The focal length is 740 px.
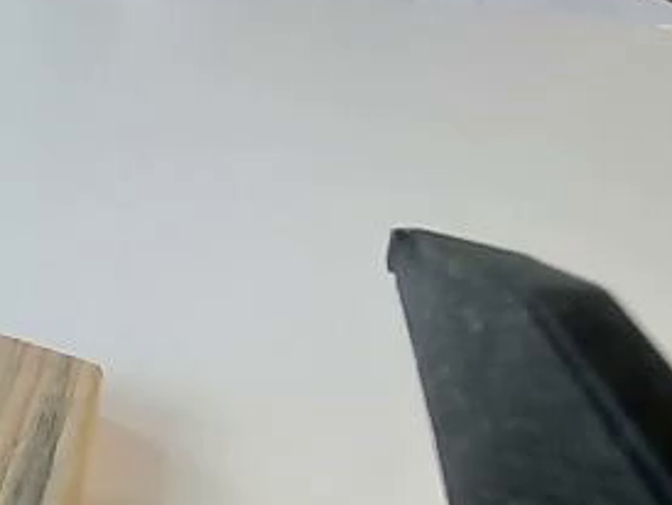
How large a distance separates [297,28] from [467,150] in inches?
6.01

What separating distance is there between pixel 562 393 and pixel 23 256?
7.29 inches

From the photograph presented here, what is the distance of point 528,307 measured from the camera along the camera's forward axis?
7.4cm

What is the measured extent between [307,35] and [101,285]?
26.2 cm

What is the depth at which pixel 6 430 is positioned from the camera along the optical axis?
13.7 centimetres

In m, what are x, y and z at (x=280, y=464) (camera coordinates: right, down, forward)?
(-0.013, 0.049, 0.178)

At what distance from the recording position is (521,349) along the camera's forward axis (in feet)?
0.24

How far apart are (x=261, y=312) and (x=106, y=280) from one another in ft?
0.15

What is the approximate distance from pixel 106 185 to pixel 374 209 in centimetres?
9.9

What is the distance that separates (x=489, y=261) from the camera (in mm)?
85

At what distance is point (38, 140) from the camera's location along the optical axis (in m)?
0.27

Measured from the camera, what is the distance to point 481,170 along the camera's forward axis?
1.080 ft

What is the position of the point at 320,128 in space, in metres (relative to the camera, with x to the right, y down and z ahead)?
(-0.007, -0.055, 0.333)

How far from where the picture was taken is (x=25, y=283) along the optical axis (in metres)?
0.20

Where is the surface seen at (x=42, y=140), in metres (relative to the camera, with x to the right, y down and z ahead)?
(-0.113, -0.043, 0.274)

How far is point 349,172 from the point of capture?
0.30 metres

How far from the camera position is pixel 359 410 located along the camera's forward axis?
197mm
